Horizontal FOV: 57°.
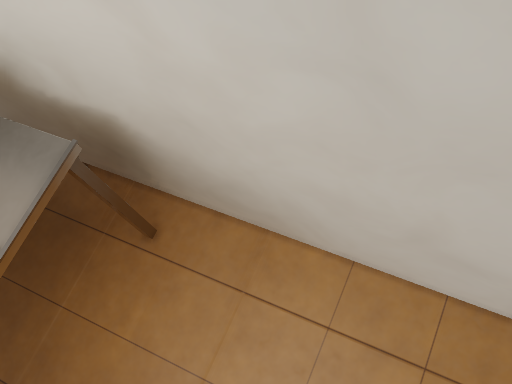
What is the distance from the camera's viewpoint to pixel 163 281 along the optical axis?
2.510 m

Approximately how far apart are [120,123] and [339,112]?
1122mm

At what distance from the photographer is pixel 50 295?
8.563 ft

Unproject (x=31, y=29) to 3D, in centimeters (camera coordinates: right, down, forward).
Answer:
(-73.6, -53.3, 156.1)

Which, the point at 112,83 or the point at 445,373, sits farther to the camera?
the point at 445,373

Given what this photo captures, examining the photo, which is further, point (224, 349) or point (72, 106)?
point (224, 349)

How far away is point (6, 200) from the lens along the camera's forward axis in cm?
178.1

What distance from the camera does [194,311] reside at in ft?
7.898

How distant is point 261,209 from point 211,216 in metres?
0.461

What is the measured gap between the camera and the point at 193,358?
90.91 inches

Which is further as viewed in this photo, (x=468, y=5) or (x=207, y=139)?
(x=207, y=139)

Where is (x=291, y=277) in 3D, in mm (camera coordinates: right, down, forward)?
(177, 427, 2380)

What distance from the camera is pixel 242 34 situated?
3.606ft

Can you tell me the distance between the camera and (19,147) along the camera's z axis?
6.165 feet

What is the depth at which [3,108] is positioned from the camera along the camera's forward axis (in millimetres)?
2620

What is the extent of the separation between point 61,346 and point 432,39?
2348 millimetres

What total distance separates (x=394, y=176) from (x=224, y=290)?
4.243ft

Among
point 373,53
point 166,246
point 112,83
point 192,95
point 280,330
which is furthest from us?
point 166,246

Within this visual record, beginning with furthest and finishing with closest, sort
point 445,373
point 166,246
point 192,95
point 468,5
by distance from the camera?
point 166,246, point 445,373, point 192,95, point 468,5

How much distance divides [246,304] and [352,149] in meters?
1.259

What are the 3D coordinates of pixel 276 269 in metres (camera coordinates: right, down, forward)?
(0.104, 0.393, 2.413)

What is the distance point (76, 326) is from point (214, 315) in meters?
0.752

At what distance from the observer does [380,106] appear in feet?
3.671
